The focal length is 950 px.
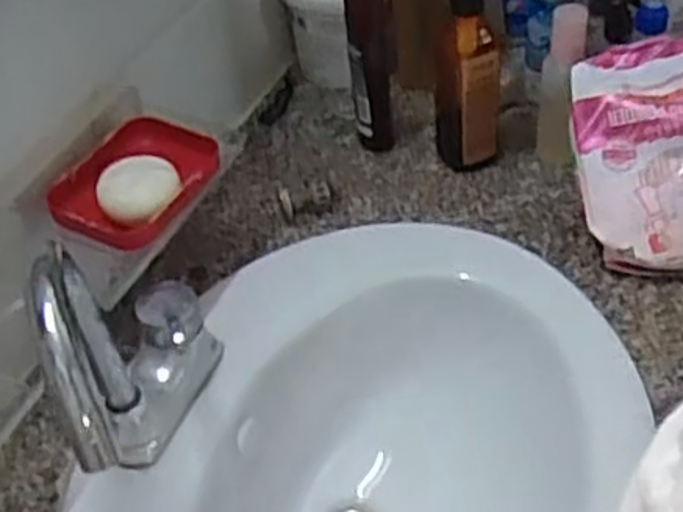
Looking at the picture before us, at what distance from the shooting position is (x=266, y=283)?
34.58 inches

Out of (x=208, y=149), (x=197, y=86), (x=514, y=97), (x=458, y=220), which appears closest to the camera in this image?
(x=208, y=149)

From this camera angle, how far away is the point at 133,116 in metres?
0.875

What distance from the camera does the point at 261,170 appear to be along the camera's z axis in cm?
103.5

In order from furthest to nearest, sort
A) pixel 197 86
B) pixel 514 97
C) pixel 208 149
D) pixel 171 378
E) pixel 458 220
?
1. pixel 197 86
2. pixel 514 97
3. pixel 458 220
4. pixel 208 149
5. pixel 171 378

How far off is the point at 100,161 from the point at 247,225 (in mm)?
194

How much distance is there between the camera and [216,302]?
0.853 m

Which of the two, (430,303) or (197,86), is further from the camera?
(197,86)

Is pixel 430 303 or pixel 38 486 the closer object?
pixel 38 486

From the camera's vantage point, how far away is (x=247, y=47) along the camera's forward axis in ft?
3.829

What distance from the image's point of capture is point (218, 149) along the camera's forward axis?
0.845 meters

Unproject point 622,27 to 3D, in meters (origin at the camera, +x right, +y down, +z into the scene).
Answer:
(0.274, -0.223, 0.910)

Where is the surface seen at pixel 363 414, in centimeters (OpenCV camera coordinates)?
(2.0, 14.4, 86.6)

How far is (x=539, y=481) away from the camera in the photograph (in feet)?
2.917

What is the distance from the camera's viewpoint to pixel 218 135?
2.930 feet

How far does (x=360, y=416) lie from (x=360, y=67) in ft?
1.203

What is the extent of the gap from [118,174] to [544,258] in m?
0.399

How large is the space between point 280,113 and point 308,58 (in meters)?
0.077

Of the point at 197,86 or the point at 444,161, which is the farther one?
the point at 197,86

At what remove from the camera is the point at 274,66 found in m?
1.202

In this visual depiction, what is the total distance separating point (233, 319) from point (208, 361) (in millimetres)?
51

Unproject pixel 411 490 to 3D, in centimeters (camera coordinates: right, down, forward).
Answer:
(6.4, 21.3, 86.7)

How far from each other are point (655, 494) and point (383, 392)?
22.76 inches
